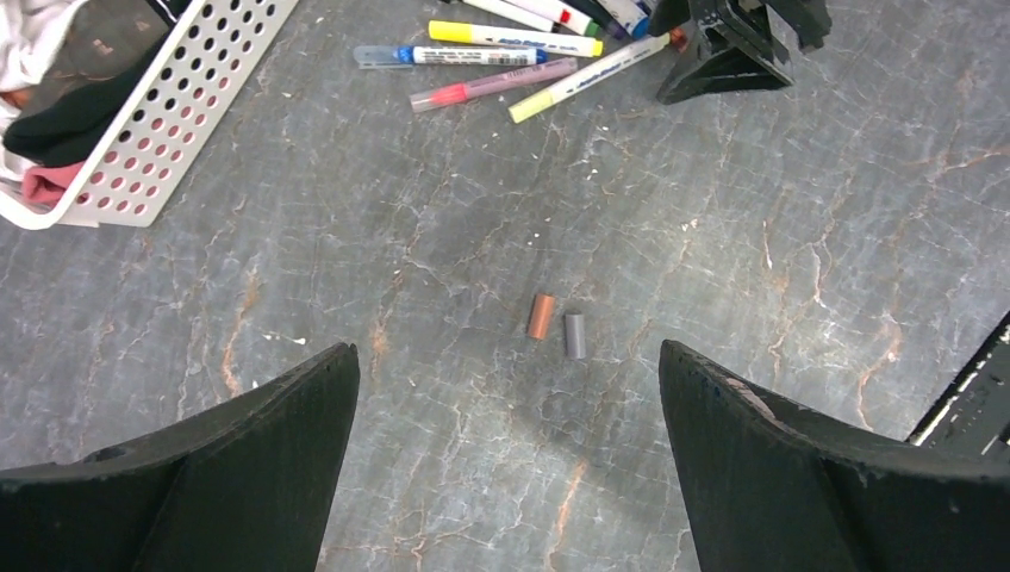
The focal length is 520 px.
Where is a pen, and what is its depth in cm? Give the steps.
Pixel: (454, 94)
Edges: (411, 104), (577, 65)
Size in the image = sqrt((577 - 411)**2 + (104 - 65)**2) = 171 px
True size ~ 11.8 cm
Distance = focal length * true size / size in the image = 520 * 11.8 / 171 = 35.9 cm
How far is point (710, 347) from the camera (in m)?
0.359
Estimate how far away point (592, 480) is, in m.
0.360
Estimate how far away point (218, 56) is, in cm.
32.8
